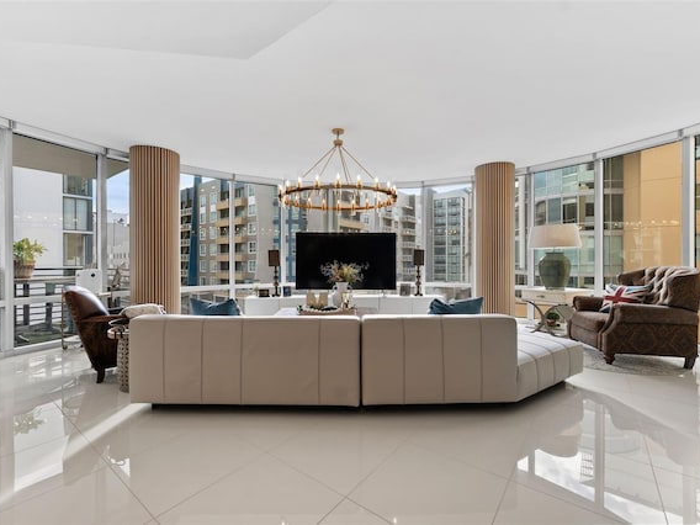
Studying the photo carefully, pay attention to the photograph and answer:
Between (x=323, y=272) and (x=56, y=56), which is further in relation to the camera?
(x=323, y=272)

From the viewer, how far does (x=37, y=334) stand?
458 centimetres

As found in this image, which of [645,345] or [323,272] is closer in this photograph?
[645,345]

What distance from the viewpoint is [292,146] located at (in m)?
4.79

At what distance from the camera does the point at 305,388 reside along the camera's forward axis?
8.22ft

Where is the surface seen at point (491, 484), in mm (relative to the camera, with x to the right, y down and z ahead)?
(657, 1034, 1695)

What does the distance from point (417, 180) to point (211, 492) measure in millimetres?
6067

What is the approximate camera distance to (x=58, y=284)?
15.6 ft

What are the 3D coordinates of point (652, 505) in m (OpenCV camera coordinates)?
(1.29, 1.04, 1.54)

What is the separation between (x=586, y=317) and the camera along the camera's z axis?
400cm

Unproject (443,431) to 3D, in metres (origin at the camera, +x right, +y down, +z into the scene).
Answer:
(0.57, 1.04, 2.24)

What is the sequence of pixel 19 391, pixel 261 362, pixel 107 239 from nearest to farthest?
1. pixel 261 362
2. pixel 19 391
3. pixel 107 239

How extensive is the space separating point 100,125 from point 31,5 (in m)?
2.42

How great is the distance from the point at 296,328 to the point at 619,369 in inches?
126

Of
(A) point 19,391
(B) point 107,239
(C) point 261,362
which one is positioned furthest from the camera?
(B) point 107,239

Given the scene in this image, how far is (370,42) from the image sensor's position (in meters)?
2.56

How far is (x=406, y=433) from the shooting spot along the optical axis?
2231 millimetres

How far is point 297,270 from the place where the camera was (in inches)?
243

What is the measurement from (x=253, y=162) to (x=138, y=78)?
2.52 m

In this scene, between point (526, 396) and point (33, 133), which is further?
point (33, 133)

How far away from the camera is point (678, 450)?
199cm

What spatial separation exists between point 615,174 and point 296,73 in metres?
4.84

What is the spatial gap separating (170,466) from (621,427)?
2662 millimetres
